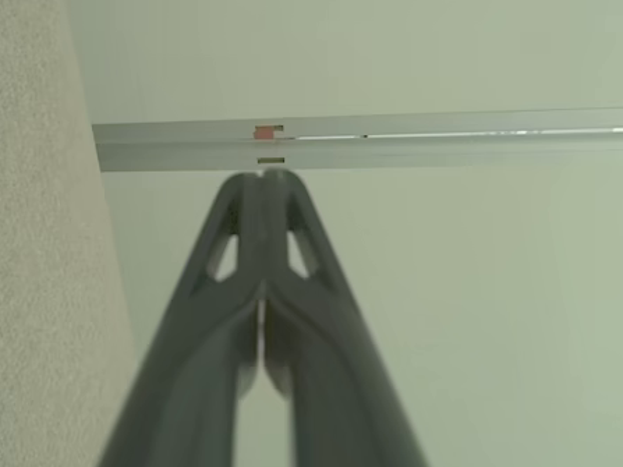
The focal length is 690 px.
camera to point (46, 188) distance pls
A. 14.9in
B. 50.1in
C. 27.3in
A

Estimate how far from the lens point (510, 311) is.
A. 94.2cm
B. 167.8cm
A

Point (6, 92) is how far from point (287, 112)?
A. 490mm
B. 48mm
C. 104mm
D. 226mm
A

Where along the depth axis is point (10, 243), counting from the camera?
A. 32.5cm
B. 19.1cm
A

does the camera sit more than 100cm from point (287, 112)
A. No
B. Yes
A

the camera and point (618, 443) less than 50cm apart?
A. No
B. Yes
A

